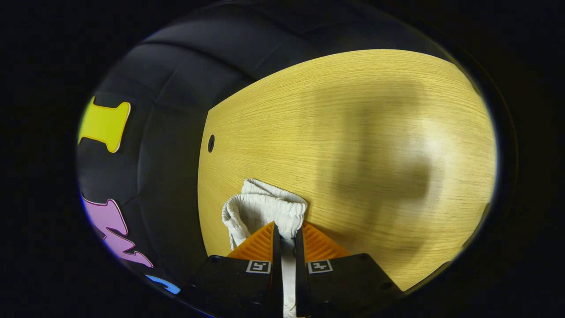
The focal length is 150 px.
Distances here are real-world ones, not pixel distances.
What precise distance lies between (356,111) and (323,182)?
0.333 ft

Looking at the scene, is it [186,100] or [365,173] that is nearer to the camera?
[365,173]

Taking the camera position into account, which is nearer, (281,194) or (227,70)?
(281,194)

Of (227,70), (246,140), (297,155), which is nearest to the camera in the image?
(297,155)

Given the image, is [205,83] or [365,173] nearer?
[365,173]

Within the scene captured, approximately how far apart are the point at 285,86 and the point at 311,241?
26.0 centimetres

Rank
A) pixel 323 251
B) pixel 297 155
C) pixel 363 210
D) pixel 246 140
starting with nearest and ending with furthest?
1. pixel 323 251
2. pixel 363 210
3. pixel 297 155
4. pixel 246 140

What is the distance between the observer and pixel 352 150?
0.137 meters

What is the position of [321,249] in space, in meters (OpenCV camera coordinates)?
(0.030, 0.077, 0.089)

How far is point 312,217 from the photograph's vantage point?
0.159 m

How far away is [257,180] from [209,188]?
0.908ft

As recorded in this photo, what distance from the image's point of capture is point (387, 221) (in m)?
0.100

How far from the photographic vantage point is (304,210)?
147 mm

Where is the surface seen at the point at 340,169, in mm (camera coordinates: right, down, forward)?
(62, 9, 145)

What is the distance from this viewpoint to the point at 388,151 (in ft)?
0.347

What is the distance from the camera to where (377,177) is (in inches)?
4.57

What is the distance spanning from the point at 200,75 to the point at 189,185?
1.579 ft

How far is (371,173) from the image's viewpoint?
121 millimetres

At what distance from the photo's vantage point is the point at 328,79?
0.162 meters

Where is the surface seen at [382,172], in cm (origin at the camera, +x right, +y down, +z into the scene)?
(9.7, 1.1, 11.3)

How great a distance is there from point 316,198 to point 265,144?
131mm

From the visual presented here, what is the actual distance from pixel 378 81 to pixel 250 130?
243 mm

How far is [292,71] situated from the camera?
0.687 feet
